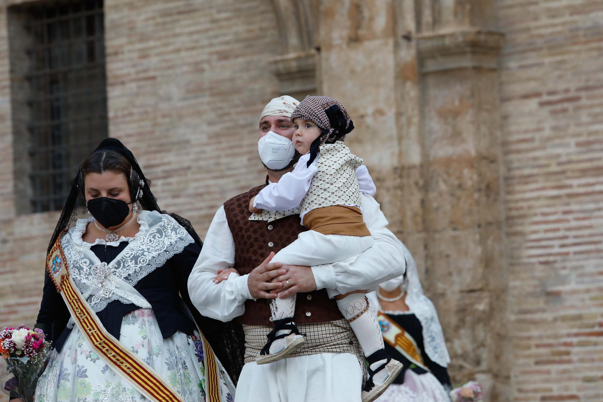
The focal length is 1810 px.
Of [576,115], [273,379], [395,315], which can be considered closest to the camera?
[273,379]

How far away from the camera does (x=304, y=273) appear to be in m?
6.74

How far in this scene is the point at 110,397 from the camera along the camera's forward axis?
742cm

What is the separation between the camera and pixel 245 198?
24.2 ft

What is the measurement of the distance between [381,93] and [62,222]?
7.03m

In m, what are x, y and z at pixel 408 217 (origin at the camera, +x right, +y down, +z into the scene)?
(0.89, 0.14, 14.99)

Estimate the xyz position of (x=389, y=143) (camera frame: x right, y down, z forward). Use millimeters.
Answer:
(730, -478, 15055)

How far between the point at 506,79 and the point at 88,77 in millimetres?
6086

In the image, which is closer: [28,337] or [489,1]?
[28,337]

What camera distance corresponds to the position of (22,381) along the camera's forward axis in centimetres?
775

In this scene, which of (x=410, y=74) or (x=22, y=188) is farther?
(x=22, y=188)

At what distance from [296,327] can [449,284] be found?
26.6 ft

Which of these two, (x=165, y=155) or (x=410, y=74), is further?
(x=165, y=155)

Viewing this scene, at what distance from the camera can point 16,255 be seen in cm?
1923

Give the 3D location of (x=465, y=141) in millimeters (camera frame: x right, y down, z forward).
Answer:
(1344, -490, 14859)

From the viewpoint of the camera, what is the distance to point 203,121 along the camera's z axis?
59.0 feet

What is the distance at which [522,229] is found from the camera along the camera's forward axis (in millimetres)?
15195

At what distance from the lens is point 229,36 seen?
58.7 ft

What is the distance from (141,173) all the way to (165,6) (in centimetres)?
1038

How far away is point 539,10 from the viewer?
15312 millimetres

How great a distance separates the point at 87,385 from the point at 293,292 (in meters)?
1.21

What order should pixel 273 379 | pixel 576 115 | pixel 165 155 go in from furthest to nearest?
pixel 165 155
pixel 576 115
pixel 273 379

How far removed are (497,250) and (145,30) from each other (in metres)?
5.27
